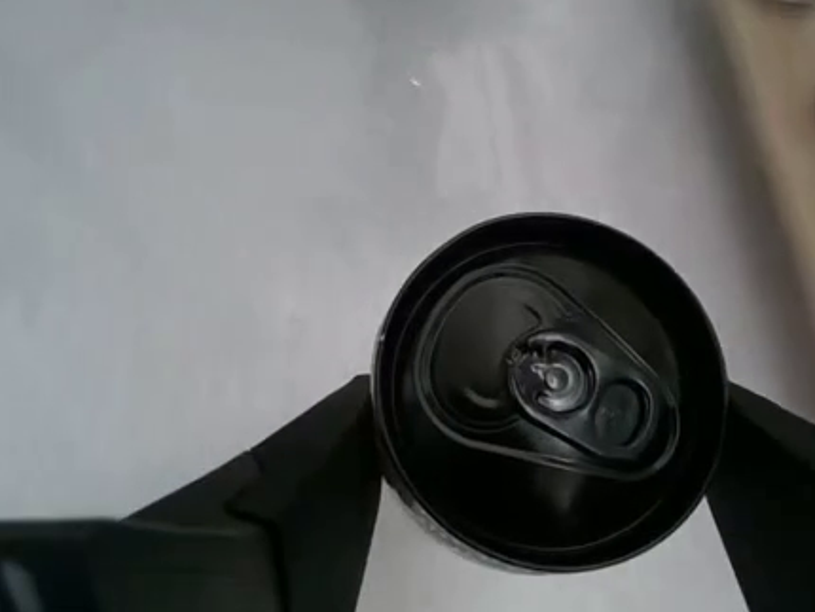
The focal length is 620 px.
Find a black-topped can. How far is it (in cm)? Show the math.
Location: (550, 374)
Opposite edges: (374, 393), (724, 393)
Size in the image = 724 − 374 = 350 px
Real size ≈ 5.5 cm
Distance = focal length × real size / size in the image = 620 × 5.5 / 350 = 9.7 cm
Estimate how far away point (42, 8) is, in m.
0.324
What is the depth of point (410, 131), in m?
0.337
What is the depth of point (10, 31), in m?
0.316
